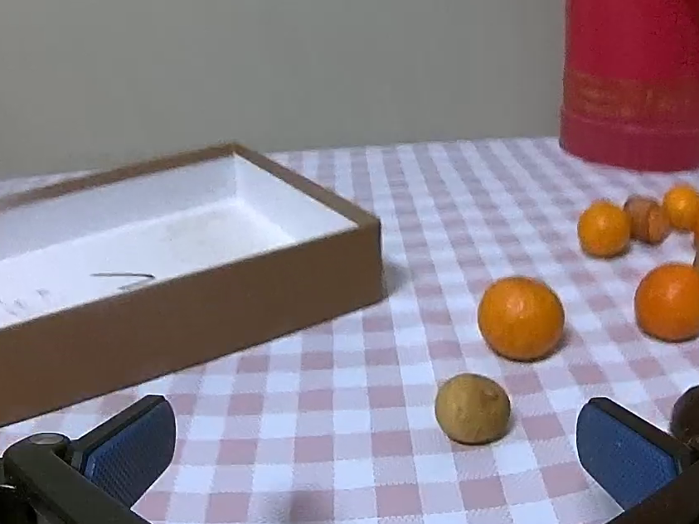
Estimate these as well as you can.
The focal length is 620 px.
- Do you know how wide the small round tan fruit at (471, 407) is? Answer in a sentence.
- It measures about 0.028 meters.
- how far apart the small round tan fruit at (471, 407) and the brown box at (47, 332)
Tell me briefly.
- 0.174 meters
